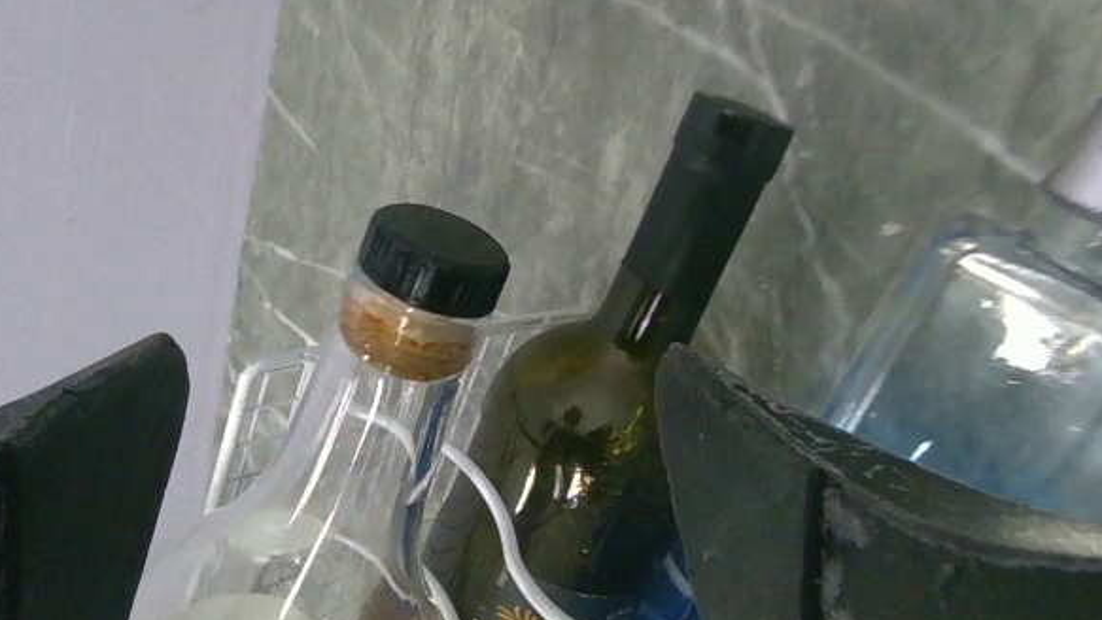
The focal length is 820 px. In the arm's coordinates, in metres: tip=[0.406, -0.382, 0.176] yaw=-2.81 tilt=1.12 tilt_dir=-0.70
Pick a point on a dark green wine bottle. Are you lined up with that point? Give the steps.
Dark green wine bottle: at (636, 337)
Spot straight below the gripper: (429, 351)
Gap right in the image ~ -0.025 m (as if seen from straight overhead; perspective puts the point's pixel right of the landing spot)
Gap up in the image ~ -0.006 m
Image right, in the arm's axes = (cos(yaw), sin(yaw)) = (cos(-2.81), sin(-2.81)) = (-0.946, -0.326)
Image up, in the arm's axes = (-sin(yaw), cos(yaw)) = (0.326, -0.946)
Move = gap right * image right + gap up * image up = -0.025 * (-0.946, -0.326) + (-0.006) * (0.326, -0.946) = (0.022, 0.014) m
Goal = tip + move = (0.406, -0.382) + (0.022, 0.014) = (0.428, -0.368) m
Distance to move = sqrt(0.022**2 + 0.014**2) = 0.026 m
Lined up (within 0.02 m)? 0.026 >= 0.02, so no
